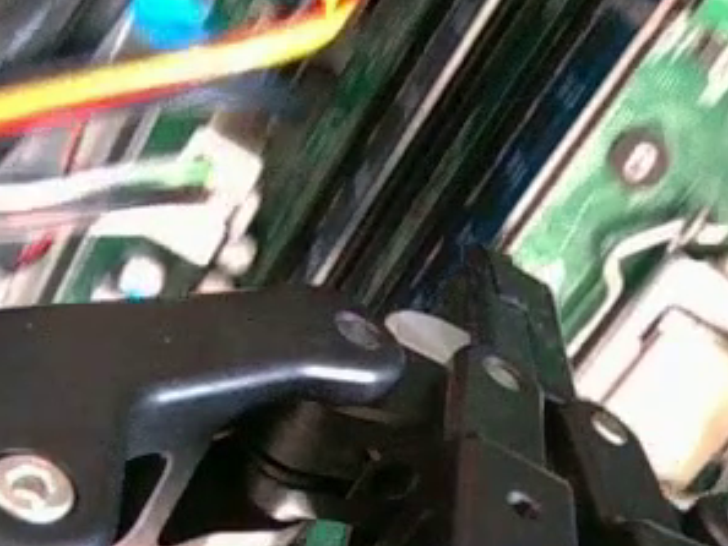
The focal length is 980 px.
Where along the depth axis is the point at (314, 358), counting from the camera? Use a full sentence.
The scene depth at the point at (314, 358) is 110 mm.
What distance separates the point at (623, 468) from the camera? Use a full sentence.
The z-distance from the camera to the point at (623, 468) is 120 mm.
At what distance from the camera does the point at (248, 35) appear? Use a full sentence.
From the look of it, the point at (248, 35) is 136 mm from the camera.
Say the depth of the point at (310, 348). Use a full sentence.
The point at (310, 348) has a depth from the camera of 111 mm.
